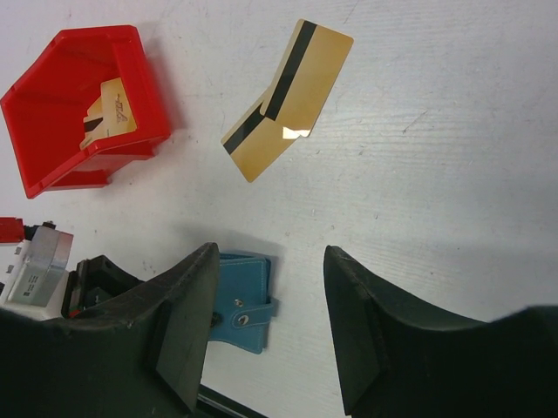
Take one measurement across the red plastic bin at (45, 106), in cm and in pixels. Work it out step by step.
Actual span ≈ 17.0 cm
Opposite edges: (61, 32), (105, 185)
Apparent span = sqrt((105 - 61)^2 + (185 - 32)^2) = 159 px
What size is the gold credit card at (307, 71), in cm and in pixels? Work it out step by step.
Actual span ≈ 8.4 cm
Opposite edges: (285, 126), (326, 29)
Apparent span = sqrt((326 - 285)^2 + (126 - 29)^2) = 105 px
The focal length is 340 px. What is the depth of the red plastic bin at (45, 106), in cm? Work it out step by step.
Depth = focal length * actual span / apparent span = 340 * 17.0 / 159 = 36.4 cm
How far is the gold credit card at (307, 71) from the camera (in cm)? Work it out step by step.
Depth = focal length * actual span / apparent span = 340 * 8.4 / 105 = 27.2 cm
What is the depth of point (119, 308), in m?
0.076
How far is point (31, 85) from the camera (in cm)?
36.3
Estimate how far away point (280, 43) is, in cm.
29.5
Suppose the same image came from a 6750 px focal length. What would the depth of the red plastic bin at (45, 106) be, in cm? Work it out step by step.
Depth = focal length * actual span / apparent span = 6750 * 17.0 / 159 = 721.7 cm
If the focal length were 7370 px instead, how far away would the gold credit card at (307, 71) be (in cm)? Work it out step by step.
Depth = focal length * actual span / apparent span = 7370 * 8.4 / 105 = 589.6 cm
